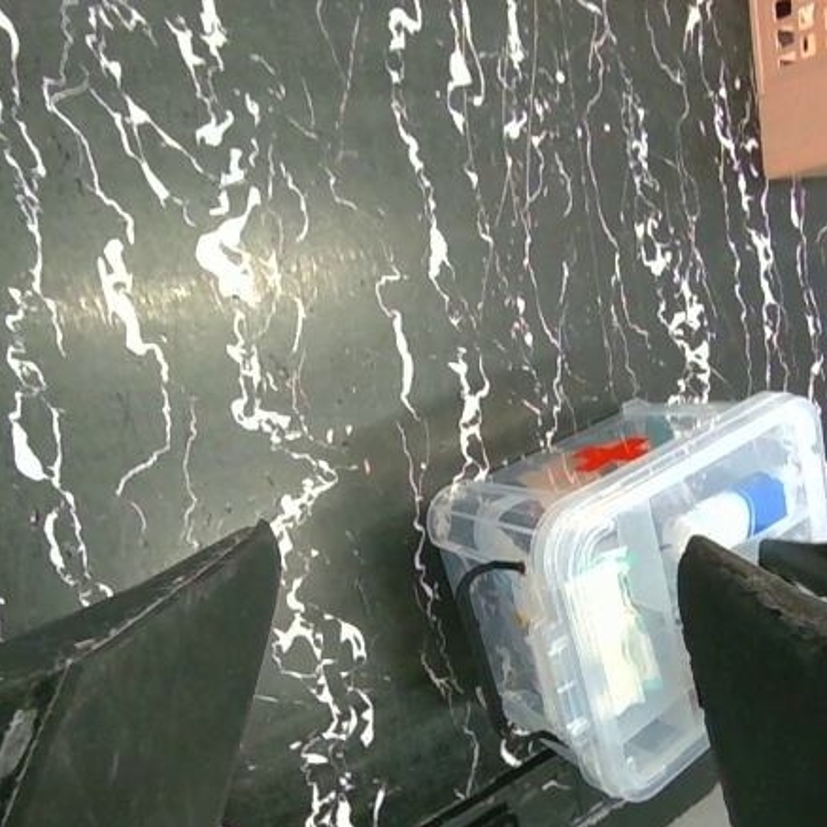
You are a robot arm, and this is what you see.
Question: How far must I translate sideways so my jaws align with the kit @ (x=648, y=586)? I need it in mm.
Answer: 86mm to the right

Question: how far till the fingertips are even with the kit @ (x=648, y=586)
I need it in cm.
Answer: Approximately 11.4cm

